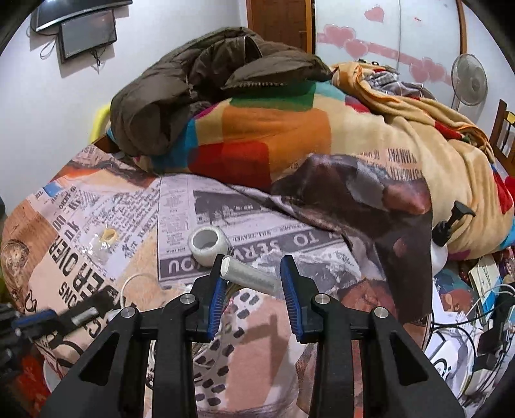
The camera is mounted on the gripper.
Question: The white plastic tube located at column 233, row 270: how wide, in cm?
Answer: Measured across, the white plastic tube located at column 233, row 270 comes to 1.2 cm.

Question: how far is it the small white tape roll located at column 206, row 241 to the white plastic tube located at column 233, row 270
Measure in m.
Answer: Measured in 3D, the distance from the small white tape roll located at column 206, row 241 to the white plastic tube located at column 233, row 270 is 0.101 m.

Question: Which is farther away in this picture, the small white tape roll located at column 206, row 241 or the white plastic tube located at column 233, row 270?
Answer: Looking at the small white tape roll located at column 206, row 241 and the white plastic tube located at column 233, row 270, the one further back is the small white tape roll.

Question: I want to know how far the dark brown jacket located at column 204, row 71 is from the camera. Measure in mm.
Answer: The dark brown jacket located at column 204, row 71 lies at roughly 333 mm from the camera.

